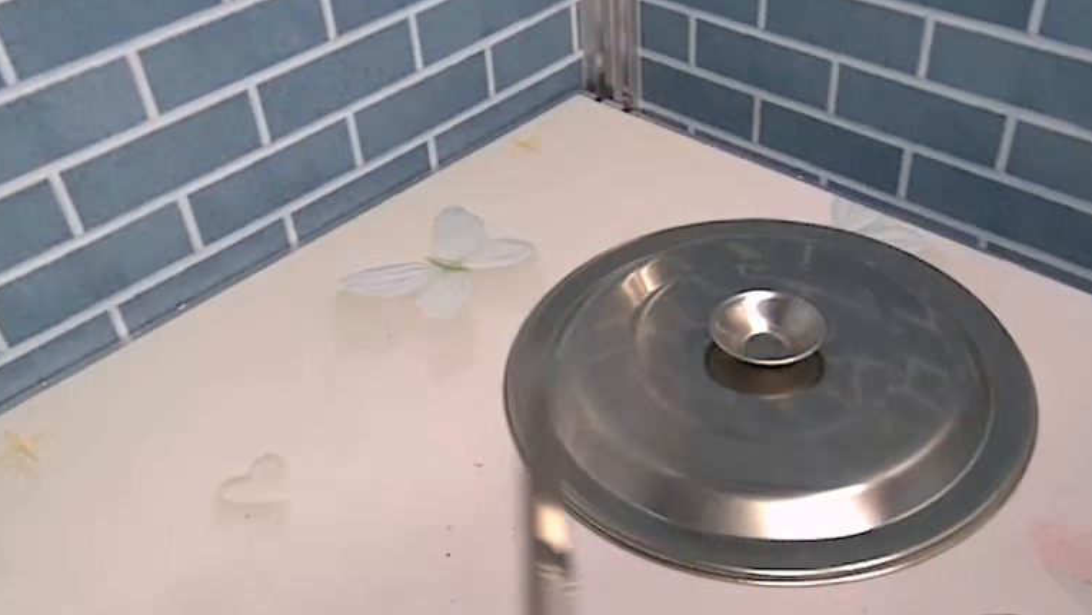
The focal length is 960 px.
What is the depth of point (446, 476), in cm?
45.6
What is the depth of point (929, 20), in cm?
57.2
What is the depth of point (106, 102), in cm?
50.8
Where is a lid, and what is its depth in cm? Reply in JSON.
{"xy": [768, 391], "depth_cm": 45.7}
